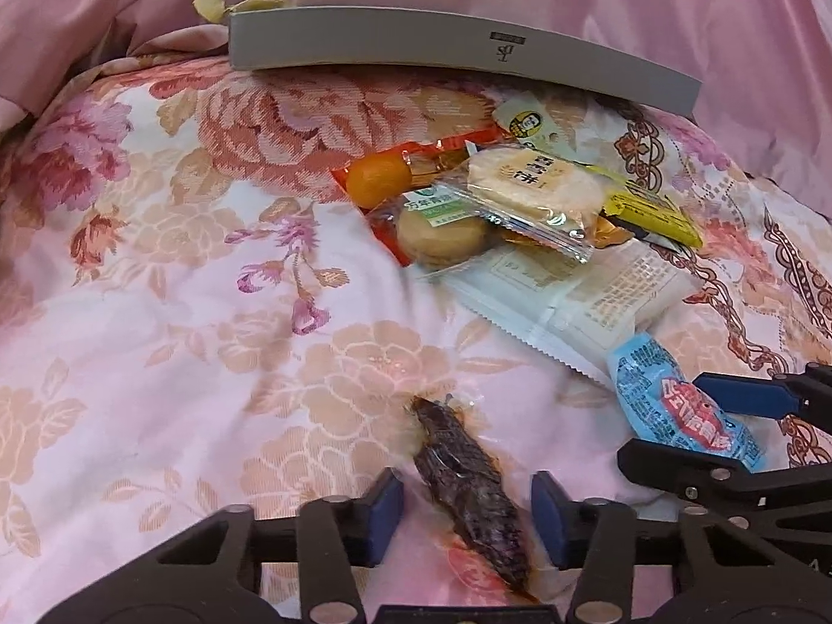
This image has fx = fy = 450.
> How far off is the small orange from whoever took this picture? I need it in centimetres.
around 22.0cm
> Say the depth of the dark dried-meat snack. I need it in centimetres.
around 14.2cm
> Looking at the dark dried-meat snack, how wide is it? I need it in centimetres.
around 2.1cm
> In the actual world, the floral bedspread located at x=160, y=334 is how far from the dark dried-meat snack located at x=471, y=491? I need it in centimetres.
around 14.6cm
